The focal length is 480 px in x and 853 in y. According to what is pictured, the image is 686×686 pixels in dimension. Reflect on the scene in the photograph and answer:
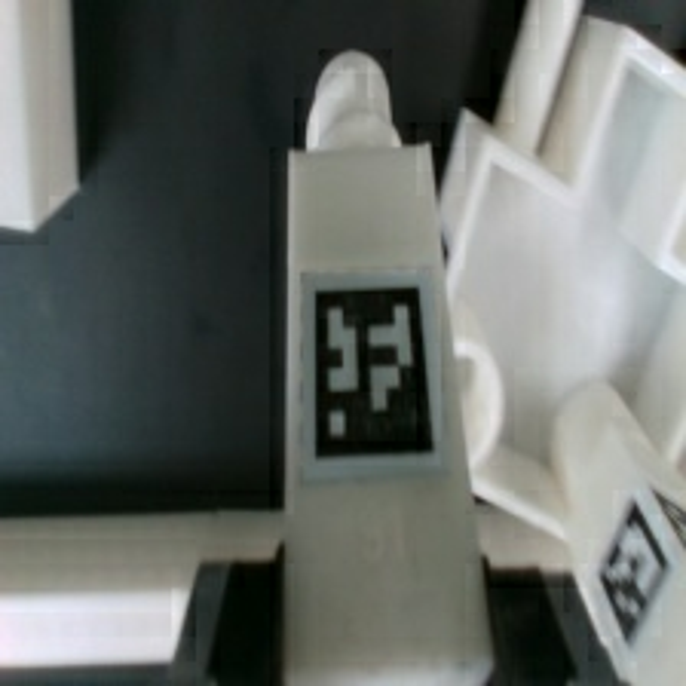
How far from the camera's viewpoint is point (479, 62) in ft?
0.58

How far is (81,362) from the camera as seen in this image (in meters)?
0.20

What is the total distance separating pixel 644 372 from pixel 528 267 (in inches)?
2.18

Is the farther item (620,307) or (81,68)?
(620,307)

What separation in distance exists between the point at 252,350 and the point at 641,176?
154 millimetres

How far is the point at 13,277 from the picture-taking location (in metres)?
0.19

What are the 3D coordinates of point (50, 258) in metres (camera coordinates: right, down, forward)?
(-0.116, -0.017, 0.189)

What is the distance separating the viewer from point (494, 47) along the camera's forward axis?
0.18m

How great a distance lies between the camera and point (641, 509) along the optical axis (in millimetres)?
157

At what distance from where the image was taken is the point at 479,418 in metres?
0.18

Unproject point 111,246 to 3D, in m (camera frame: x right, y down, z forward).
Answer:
(-0.092, -0.020, 0.189)

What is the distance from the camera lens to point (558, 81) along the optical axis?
0.17m

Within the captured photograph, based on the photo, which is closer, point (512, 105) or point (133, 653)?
point (512, 105)

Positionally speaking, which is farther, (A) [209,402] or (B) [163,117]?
(A) [209,402]

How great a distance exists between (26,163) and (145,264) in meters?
0.05

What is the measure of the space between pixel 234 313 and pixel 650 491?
15.3 centimetres

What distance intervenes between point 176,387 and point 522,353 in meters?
0.15

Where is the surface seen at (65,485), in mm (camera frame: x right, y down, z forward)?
(-123, 36, 212)

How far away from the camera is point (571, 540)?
0.611 feet

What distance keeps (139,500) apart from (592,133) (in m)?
0.20

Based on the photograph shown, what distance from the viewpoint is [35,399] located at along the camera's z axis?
202 mm
